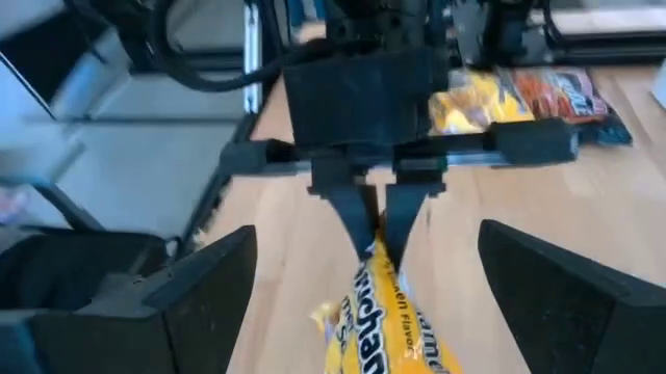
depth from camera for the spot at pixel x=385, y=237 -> 18.8 centimetres
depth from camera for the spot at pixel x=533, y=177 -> 36.7 centimetres
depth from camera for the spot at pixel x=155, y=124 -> 183.3 centimetres
